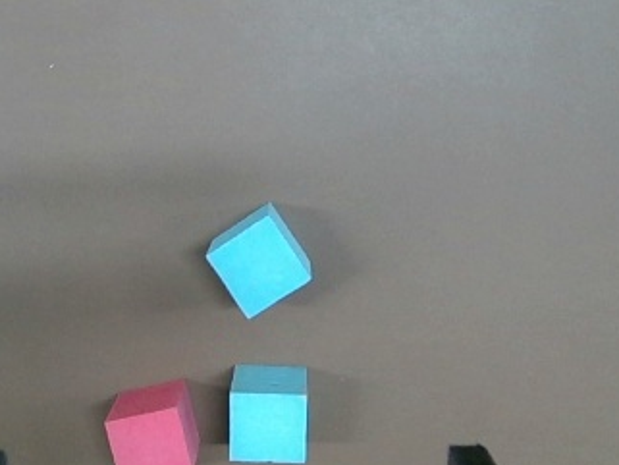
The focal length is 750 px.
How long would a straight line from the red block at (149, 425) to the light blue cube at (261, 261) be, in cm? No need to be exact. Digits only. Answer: 16
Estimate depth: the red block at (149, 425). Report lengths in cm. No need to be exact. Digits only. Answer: 59
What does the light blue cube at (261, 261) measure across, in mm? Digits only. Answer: 65
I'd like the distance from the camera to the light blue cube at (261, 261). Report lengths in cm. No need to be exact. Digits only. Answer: 57
